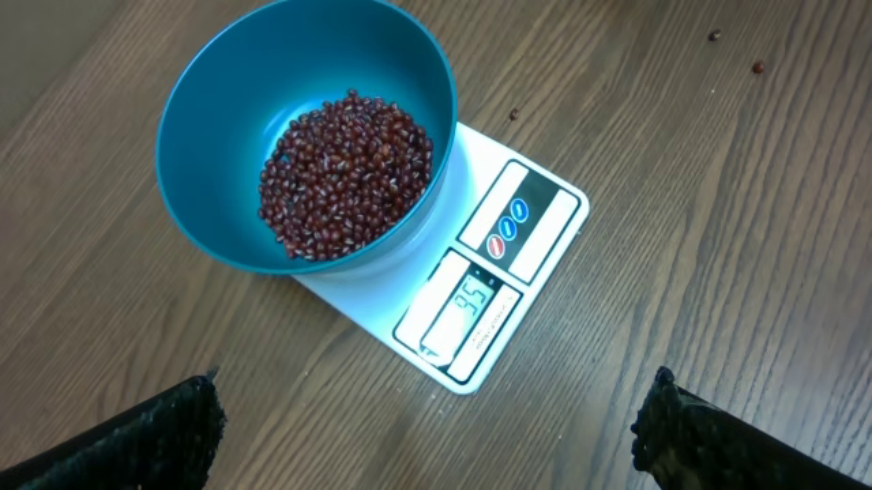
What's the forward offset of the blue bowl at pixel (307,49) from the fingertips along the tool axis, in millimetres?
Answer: ~238 mm
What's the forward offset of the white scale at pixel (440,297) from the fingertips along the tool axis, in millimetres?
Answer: ~164 mm
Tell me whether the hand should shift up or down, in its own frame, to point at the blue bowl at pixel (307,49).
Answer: up
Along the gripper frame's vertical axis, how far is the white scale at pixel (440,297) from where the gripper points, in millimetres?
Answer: 79 mm down
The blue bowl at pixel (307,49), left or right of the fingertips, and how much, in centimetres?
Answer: 8.4 cm left
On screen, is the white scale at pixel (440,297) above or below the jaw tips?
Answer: above
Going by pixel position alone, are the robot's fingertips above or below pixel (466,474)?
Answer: above
